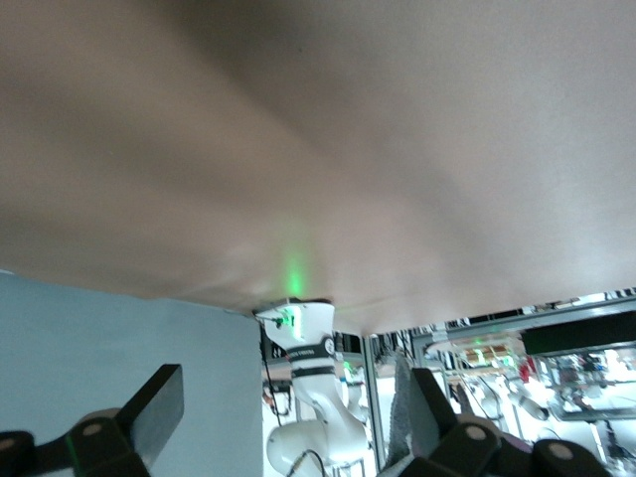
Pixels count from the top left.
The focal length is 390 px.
Give me the range from the camera to pixel (261, 177). A rough figure will do. Write numbers in words.
forty-five centimetres

I want to know how far the brown desk at (318, 150) is from the camera. A rough figure will do. Write numbers in words.
forty-one centimetres

From pixel (253, 175), how far is pixel (22, 18)? A rough figure will do. Write numbers in words.
twenty-four centimetres

